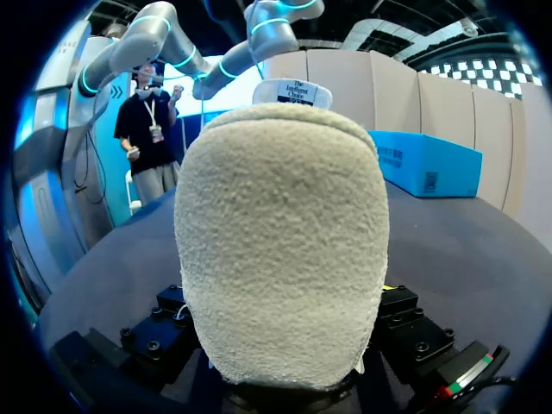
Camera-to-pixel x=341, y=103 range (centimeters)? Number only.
151.8

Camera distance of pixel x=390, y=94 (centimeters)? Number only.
137.2

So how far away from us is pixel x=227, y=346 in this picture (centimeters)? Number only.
4.4

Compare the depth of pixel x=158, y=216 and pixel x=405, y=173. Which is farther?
pixel x=405, y=173

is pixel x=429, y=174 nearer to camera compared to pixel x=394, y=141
Yes

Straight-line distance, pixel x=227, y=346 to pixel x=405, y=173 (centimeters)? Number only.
46.1

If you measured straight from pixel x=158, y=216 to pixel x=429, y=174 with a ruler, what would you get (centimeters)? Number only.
57.2

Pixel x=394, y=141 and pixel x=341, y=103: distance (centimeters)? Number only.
145.9

